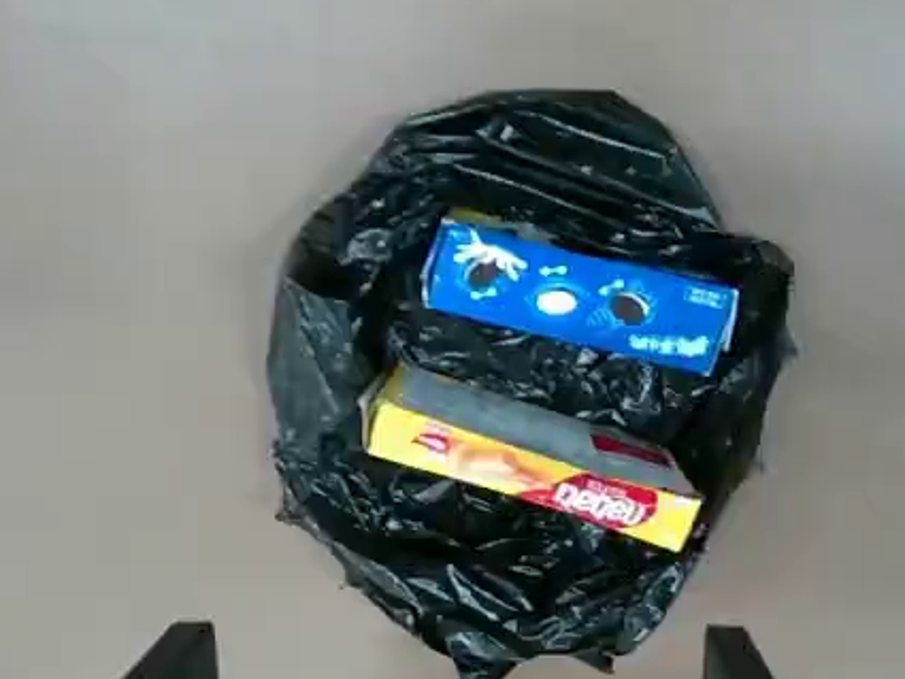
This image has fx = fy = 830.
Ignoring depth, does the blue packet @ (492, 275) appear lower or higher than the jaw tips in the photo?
higher
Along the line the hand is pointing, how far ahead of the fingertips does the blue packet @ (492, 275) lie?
323 millimeters
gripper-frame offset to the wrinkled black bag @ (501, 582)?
3 millimeters left; 146 millimeters down; 398 millimeters forward
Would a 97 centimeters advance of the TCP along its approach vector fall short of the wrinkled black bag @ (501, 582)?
nope
